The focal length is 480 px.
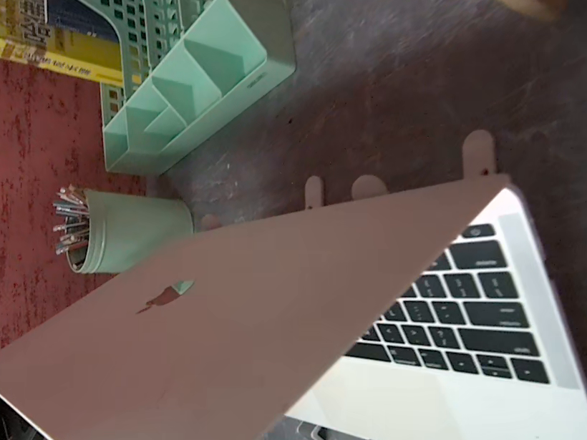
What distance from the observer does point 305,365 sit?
0.153m

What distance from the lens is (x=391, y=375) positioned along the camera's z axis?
1.203 ft

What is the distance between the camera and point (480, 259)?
0.902 feet

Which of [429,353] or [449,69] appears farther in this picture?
[449,69]

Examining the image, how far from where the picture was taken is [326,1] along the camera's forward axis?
532mm

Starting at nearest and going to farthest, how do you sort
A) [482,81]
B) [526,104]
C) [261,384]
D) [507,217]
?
1. [261,384]
2. [507,217]
3. [526,104]
4. [482,81]

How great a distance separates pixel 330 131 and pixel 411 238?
0.306m

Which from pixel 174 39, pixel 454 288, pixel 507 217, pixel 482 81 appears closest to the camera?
pixel 507 217

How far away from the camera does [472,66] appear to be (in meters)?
0.418

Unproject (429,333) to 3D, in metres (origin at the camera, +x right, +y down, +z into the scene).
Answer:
(0.084, 0.069, 0.326)

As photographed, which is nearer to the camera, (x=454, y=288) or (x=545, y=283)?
(x=545, y=283)

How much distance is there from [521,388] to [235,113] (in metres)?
0.432

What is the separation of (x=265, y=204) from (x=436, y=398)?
0.971ft

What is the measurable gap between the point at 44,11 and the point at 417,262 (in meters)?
0.663

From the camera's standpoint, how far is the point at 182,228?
2.227ft

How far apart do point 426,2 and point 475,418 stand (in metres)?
0.311

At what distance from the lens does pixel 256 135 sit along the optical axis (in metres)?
0.598

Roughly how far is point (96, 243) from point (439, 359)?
0.433 meters

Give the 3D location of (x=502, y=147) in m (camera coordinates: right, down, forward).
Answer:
(0.145, -0.046, 0.395)

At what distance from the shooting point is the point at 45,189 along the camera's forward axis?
745 mm

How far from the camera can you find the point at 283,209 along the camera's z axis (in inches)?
21.86

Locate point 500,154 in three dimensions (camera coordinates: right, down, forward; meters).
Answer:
(0.145, -0.041, 0.396)

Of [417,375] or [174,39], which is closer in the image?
[417,375]
